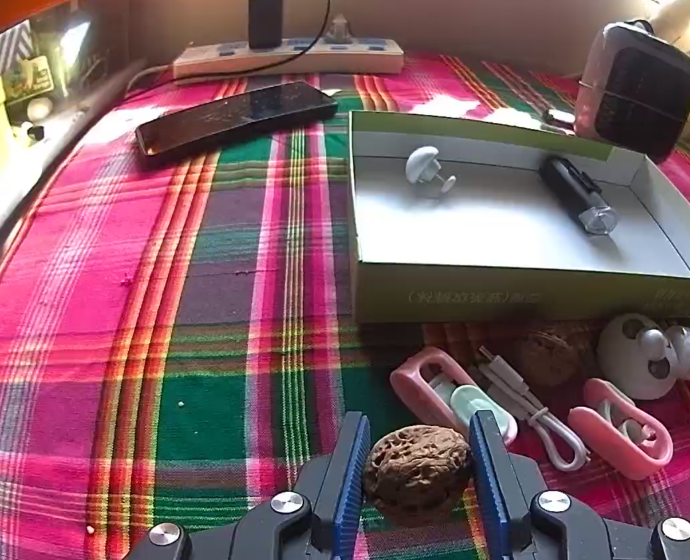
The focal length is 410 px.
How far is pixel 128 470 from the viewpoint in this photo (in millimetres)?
130

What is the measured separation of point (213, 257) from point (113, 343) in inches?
2.66

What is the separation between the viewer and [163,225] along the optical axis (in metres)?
0.227

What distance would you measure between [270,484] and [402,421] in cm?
5.5

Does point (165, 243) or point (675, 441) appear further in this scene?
point (165, 243)

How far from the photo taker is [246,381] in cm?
16.0

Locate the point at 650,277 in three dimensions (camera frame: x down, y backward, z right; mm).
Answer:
(-4, -157, 143)

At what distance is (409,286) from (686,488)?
157 millimetres

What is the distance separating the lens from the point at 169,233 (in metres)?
0.221

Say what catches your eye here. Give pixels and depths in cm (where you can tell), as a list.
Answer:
- black phone (237,118): 29.8 cm
- brown walnut (418,474): 9.1 cm
- black flashlight (575,199): 23.4 cm
- box (525,292): 16.3 cm
- white cable (535,409)

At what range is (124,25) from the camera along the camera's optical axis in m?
0.447

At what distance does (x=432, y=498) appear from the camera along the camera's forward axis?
0.090 metres

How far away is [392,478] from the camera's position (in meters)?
0.093

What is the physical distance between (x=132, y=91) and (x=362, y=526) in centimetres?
48.7

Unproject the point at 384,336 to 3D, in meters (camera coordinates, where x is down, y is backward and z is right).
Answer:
(0.024, -0.176, 0.017)

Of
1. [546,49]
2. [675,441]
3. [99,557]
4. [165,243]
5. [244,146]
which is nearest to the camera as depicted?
[99,557]

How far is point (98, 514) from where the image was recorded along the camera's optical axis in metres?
0.117
